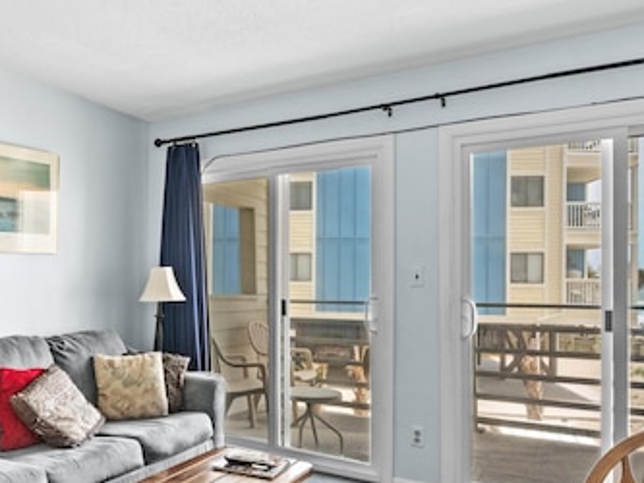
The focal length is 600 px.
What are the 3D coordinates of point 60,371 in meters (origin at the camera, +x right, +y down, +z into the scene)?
(-1.43, 0.72, 3.05)

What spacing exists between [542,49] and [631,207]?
0.96m

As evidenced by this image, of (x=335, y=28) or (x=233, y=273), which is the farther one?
(x=233, y=273)

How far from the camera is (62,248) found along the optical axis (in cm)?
379

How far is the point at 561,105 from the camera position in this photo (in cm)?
349

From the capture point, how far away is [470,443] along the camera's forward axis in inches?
142

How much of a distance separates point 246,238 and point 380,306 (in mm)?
1147

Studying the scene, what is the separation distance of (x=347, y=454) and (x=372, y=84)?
241cm

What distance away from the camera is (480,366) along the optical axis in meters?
3.70

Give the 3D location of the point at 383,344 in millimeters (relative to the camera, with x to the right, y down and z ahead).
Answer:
(361, 644, 3769)

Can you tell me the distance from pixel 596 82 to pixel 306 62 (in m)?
1.51

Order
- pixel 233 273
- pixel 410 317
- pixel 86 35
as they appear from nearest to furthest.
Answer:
pixel 86 35 < pixel 410 317 < pixel 233 273

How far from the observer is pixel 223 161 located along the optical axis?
4.35 meters

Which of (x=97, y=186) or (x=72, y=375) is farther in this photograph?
(x=97, y=186)

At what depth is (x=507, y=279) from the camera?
12.2 feet

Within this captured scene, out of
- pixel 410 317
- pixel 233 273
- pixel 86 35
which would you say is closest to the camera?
pixel 86 35

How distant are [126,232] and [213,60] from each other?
1555 millimetres

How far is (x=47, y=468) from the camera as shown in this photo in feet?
7.84

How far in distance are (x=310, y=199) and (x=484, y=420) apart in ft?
5.79

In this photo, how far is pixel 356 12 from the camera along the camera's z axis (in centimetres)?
303

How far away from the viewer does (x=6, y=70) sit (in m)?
3.43

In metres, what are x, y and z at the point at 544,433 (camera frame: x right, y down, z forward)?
(1.32, 1.18, 3.84)
